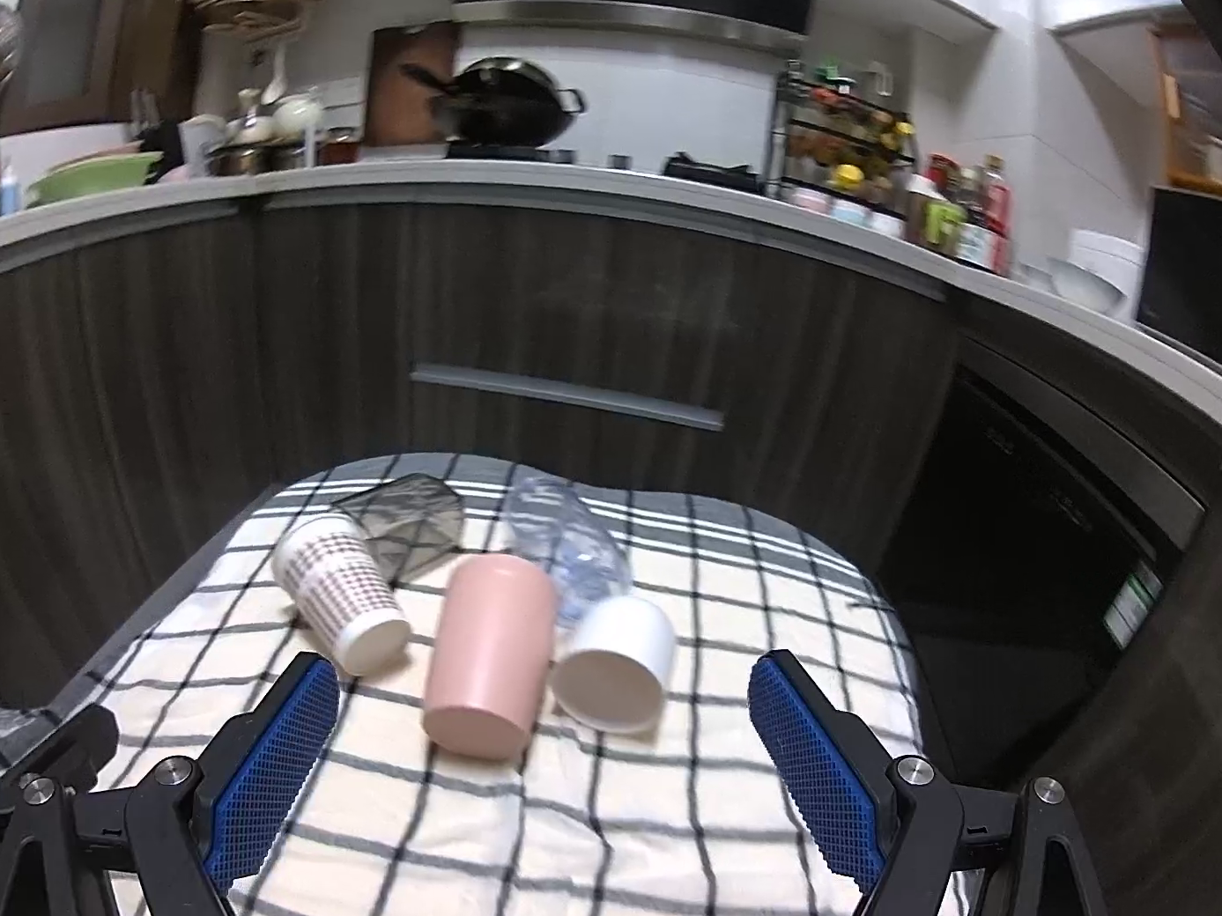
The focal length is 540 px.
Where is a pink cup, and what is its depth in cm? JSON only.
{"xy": [487, 658], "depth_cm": 27.6}
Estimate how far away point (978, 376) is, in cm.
64.9
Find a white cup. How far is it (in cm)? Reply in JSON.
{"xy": [615, 662], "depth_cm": 28.0}
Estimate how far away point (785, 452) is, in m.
0.922
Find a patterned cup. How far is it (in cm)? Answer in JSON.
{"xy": [341, 593], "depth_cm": 30.9}
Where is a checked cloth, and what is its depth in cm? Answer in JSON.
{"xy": [536, 869], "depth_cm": 22.5}
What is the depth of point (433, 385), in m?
1.005
